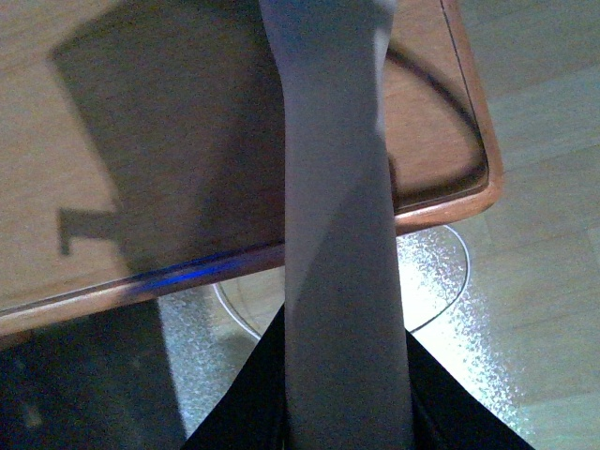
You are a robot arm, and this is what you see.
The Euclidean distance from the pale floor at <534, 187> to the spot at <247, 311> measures 21 in.
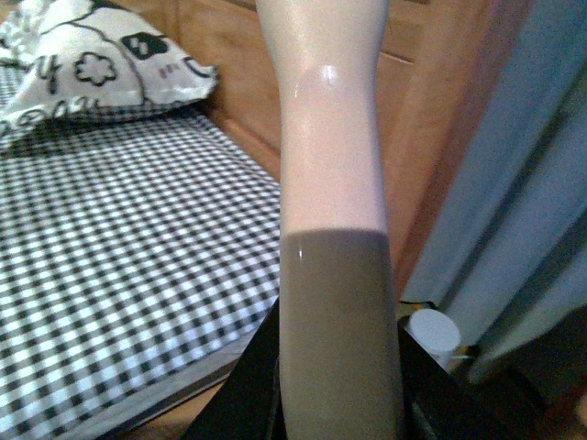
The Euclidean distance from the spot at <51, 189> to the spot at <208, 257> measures 12 in.
